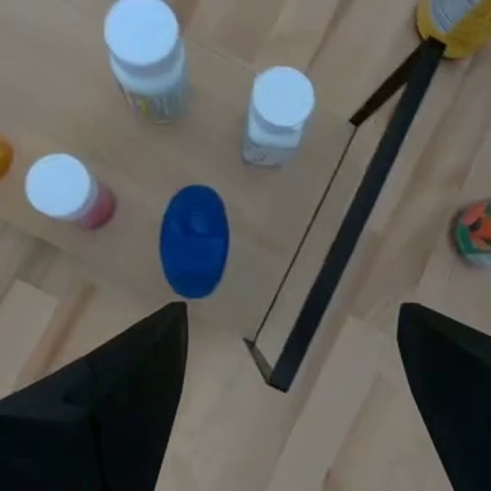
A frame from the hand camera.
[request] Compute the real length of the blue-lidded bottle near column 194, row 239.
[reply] 69 millimetres
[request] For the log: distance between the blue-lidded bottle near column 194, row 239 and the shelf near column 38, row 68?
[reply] 209 millimetres
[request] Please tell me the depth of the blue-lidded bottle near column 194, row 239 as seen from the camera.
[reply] 256 millimetres
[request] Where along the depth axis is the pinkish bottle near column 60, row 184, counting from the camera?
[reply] 263 millimetres
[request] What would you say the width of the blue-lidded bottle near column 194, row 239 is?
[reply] 40 millimetres
